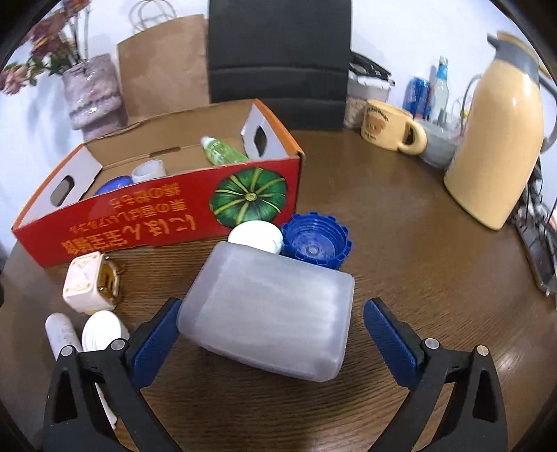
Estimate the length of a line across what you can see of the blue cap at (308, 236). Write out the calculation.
Actual size ≈ 5.2 cm
Endpoints: (281, 229), (351, 247)
Size in pixels = √((351 - 281)² + (247 - 229)²) = 72 px
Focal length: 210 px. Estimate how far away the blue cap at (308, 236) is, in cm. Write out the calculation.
Depth = focal length × actual size / size in pixels = 210 × 5.2 / 72 = 15.2 cm
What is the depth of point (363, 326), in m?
0.127
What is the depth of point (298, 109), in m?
0.341
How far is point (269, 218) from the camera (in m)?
0.174
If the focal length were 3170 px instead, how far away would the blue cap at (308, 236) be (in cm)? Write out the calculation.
Depth = focal length × actual size / size in pixels = 3170 × 5.2 / 72 = 228.9 cm
